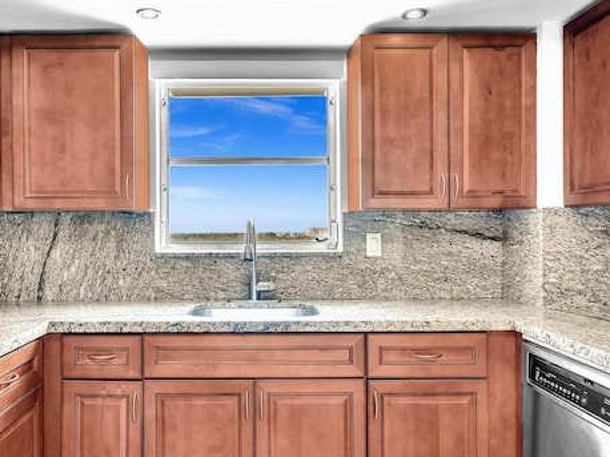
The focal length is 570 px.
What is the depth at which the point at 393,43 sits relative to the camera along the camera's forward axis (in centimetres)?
250

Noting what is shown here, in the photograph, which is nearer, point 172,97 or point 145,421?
point 145,421

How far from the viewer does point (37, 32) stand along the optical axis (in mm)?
2368

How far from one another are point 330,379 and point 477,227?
1.20 m

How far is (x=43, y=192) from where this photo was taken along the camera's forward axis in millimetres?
2358

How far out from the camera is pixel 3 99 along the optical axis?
2.34 m

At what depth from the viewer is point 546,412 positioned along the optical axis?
1.91 meters

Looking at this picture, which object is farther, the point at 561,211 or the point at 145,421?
the point at 561,211

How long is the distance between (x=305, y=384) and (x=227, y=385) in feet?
0.94

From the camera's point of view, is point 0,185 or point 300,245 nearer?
point 0,185

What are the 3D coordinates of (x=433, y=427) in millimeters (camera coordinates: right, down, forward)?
(463, 721, 2094)

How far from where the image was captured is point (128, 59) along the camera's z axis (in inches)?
94.2

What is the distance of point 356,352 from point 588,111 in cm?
130

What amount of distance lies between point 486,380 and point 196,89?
73.0 inches

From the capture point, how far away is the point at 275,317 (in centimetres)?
261

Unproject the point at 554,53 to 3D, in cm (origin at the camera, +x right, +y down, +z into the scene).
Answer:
(104, -73, 251)

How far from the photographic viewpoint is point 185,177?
2.81 meters

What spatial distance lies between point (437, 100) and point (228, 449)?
1.66m

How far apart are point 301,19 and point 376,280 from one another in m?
1.24

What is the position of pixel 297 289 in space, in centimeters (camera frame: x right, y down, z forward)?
(-4, 30, 277)

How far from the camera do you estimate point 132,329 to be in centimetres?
202
